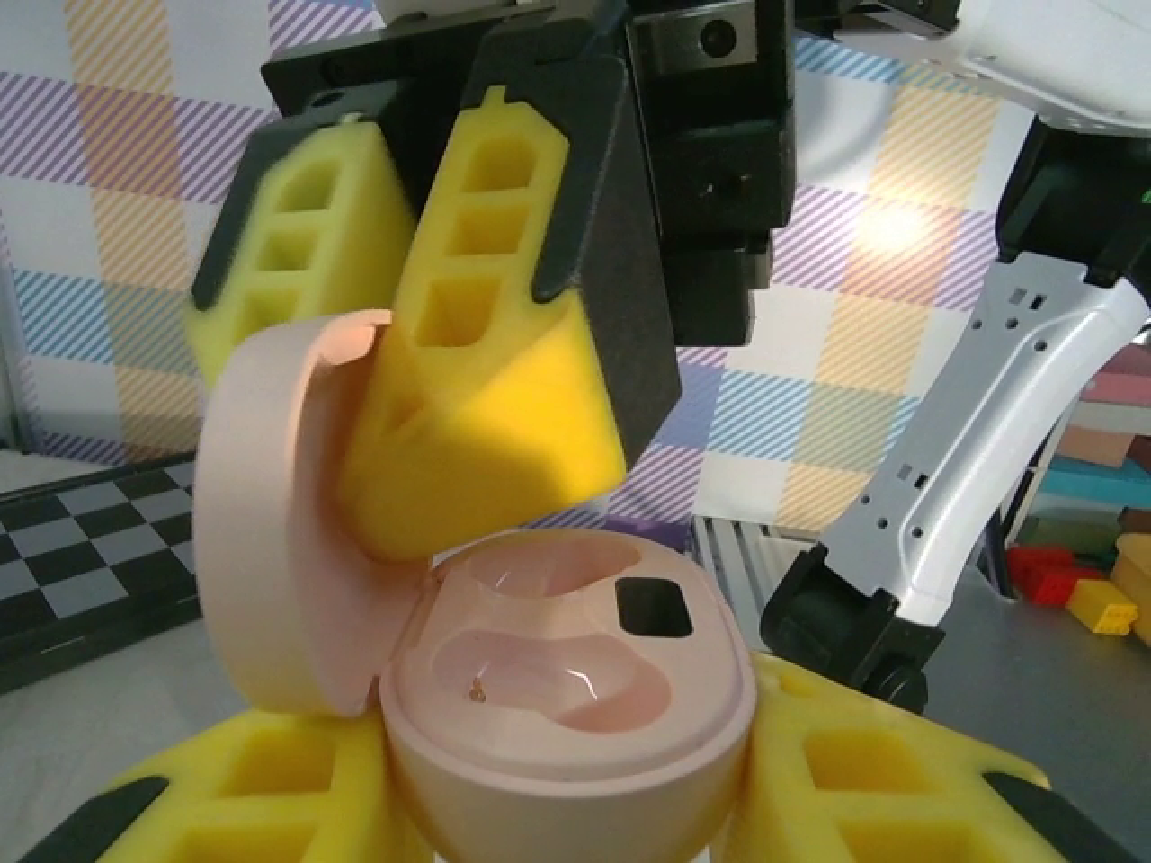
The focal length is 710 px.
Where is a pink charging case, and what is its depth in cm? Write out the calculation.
Position in the image: (567, 702)
Edge pixels: (207, 416), (715, 831)
Size in the image = √((715 - 207)² + (831 - 416)²) = 656 px
Actual size ≈ 6.1 cm
Depth = focal length · actual size / size in the image = 710 · 6.1 / 656 = 6.6 cm
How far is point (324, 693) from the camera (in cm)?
6.3
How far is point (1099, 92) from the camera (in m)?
0.274
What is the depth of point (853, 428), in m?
0.701
